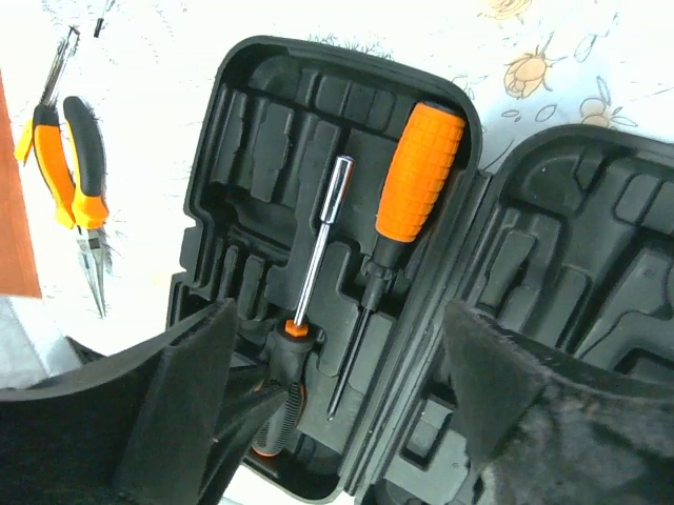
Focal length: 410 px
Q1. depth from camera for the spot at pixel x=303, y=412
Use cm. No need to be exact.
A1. 25 centimetres

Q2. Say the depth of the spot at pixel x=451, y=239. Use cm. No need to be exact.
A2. 19 centimetres

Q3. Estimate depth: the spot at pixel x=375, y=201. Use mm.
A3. 204 millimetres

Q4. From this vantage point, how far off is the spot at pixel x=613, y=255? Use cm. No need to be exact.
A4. 18 centimetres

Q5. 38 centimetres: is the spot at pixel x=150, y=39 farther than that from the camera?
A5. no

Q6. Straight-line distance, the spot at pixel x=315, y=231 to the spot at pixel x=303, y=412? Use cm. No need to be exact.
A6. 11 centimetres

